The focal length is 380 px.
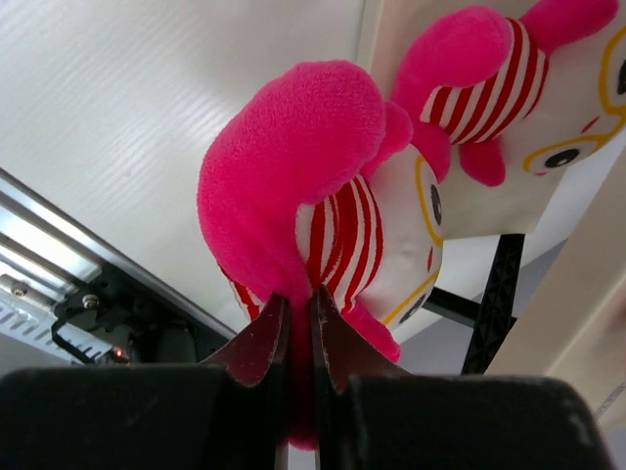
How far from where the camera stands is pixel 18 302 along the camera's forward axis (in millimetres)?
322

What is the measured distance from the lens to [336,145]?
10.7 centimetres

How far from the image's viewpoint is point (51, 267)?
315mm

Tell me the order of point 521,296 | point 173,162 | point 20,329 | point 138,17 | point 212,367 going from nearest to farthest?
point 212,367
point 138,17
point 173,162
point 20,329
point 521,296

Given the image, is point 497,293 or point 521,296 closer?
point 497,293

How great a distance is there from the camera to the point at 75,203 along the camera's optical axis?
0.949 ft

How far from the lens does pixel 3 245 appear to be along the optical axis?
0.292 metres

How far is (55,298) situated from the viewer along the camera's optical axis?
332 mm

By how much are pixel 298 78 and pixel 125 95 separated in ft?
0.646

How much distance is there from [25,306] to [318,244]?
1.066ft

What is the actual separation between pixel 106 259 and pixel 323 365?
30.9cm

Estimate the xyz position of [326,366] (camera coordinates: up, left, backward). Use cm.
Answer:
(-2.4, -0.3, -7.3)

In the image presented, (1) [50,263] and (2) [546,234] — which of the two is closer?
(1) [50,263]

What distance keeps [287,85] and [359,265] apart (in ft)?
0.244

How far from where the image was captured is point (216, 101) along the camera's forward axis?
0.904ft

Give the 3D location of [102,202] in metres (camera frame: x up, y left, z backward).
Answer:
(0.028, 0.163, -0.295)

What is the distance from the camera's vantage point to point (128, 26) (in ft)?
0.770

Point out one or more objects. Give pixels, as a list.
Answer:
- held striped doll (323, 206)
